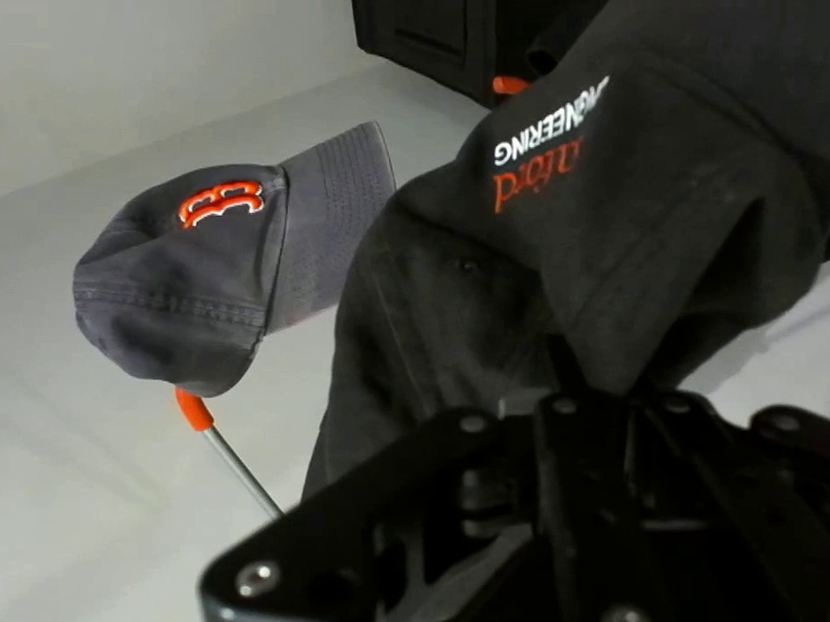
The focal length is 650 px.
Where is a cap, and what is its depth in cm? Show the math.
Pixel: (213, 264)
Edges: (105, 354), (380, 134)
Apparent span = sqrt((380 - 105)**2 + (354 - 134)**2) = 352 px
Real span ~ 20.9 cm
Depth = focal length * real span / apparent span = 650 * 20.9 / 352 = 38.6 cm
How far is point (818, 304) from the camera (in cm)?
93.8
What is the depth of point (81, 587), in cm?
69.9
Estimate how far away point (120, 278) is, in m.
0.363
